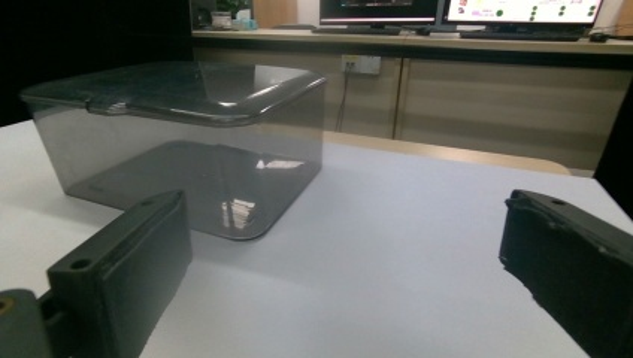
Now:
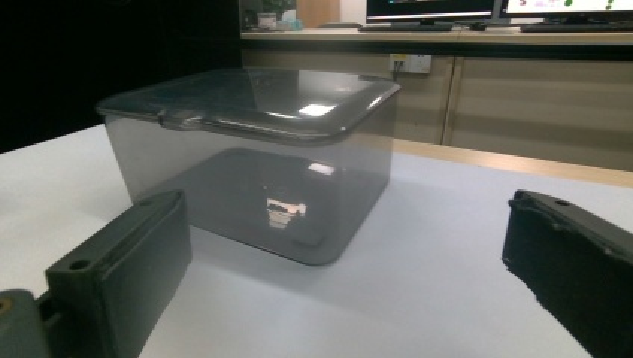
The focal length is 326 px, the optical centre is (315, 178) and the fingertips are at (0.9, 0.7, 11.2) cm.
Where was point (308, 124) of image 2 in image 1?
[229, 107]
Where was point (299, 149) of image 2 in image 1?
[219, 132]
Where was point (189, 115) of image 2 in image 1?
[116, 101]
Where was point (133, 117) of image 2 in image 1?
[59, 103]
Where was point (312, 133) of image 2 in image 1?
[232, 115]
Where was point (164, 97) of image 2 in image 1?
[94, 85]
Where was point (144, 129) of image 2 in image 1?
[72, 116]
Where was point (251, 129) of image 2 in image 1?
[174, 112]
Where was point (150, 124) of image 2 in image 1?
[78, 111]
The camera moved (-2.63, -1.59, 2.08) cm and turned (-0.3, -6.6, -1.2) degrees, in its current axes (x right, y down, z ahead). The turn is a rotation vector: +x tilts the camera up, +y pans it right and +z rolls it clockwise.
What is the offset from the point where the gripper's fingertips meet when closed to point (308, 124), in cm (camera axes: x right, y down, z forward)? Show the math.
Same point in image 1: (229, 107)
Lens distortion: small
Without the rotation = (229, 107) rotated by (0.3, 6.6, 1.2) degrees = (270, 105)
Shift in x = 270 - 308 = -38 px
Pixels from centre = 270 - 315 = -45 px
Depth = (focal length * move right - pixels from centre * move ahead) / shift = (326 * (-2.63) - (-45) * 2.08) / (-38) = (-857.38 - (-93.6)) / (-38) = -763.78 / (-38) = 20.1 cm
Right of the camera = (x - centre x) * depth / focal length = (308 - 315) * 20.1 / 326 = -0.4 cm
Down from the camera = (y - centre y) * depth / focal length = (124 - 178) * 20.1 / 326 = -3.3 cm
Offset = (right, down, depth) - fingertips = (-0.4, -3.3, 20.1) - (0.9, 0.7, 11.2) = (-1.3, -4.0, 8.9) cm
Between the fingers? no
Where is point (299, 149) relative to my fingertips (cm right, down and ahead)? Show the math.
Same point in image 1: (219, 132)
Lens distortion: small
Without the rotation = (219, 132) rotated by (0.3, 6.6, 1.2) degrees = (260, 130)
Shift in x = 260 - 299 = -39 px
Pixels from centre = 260 - 315 = -55 px
Depth = (focal length * move right - pixels from centre * move ahead) / shift = (326 * (-2.63) - (-55) * 2.08) / (-39) = (-857.38 - (-114.4)) / (-39) = -742.98 / (-39) = 19.1 cm
Right of the camera = (x - centre x) * depth / focal length = (299 - 315) * 19.1 / 326 = -0.9 cm
Down from the camera = (y - centre y) * depth / focal length = (149 - 178) * 19.1 / 326 = -1.7 cm
Offset = (right, down, depth) - fingertips = (-0.9, -1.7, 19.1) - (0.9, 0.7, 11.2) = (-1.8, -2.4, 7.9) cm
Between the fingers? no
